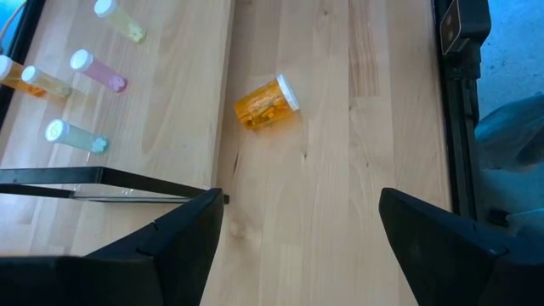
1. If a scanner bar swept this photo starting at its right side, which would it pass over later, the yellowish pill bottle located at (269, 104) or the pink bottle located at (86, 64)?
the pink bottle
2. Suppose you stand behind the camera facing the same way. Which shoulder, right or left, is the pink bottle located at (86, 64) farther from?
right
